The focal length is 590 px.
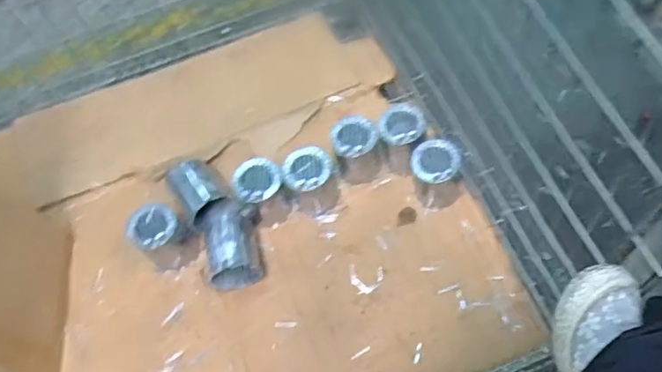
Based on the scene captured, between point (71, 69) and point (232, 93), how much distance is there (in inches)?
13.06

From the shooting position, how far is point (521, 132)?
0.764m

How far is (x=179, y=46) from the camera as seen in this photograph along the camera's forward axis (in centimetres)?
145.8

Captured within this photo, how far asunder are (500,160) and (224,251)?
48.8cm

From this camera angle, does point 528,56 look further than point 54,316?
No

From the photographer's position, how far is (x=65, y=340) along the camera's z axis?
1.087 meters

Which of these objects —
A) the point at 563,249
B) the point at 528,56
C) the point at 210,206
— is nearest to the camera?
the point at 528,56

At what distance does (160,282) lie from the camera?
110.7 cm

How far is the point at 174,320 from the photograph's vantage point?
1075 mm

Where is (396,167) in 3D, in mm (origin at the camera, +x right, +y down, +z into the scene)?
(133, -37, 1174)

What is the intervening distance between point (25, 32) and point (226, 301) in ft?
2.169

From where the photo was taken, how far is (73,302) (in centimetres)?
111.7

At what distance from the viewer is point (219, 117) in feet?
4.313

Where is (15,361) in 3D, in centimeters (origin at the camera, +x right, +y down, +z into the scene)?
(-52.0, 29.5, 101.6)

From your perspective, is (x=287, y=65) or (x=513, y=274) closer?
(x=513, y=274)

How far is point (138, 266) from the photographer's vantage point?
1.122 meters

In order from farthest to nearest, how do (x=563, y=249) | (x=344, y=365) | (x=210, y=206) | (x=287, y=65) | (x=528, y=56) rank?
(x=287, y=65), (x=210, y=206), (x=344, y=365), (x=563, y=249), (x=528, y=56)

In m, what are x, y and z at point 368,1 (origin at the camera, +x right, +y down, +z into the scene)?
(0.081, -0.371, 1.221)

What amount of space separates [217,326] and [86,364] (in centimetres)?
23.6

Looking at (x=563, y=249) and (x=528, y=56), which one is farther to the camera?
(x=563, y=249)

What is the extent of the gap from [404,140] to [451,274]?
0.255m

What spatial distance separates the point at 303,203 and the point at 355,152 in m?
0.151

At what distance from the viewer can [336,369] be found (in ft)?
3.236
